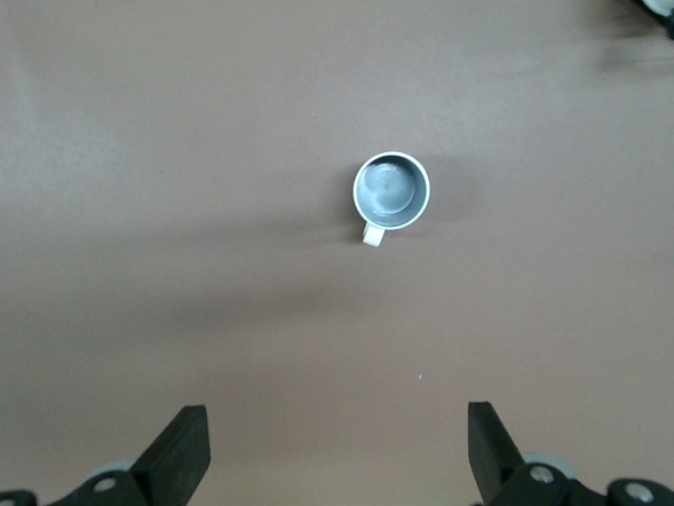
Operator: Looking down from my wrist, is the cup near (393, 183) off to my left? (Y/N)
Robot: N
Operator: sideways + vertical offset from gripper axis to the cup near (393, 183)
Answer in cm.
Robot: 4.5 to the right, then 9.5 up
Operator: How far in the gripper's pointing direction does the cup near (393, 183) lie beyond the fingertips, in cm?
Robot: 41.0
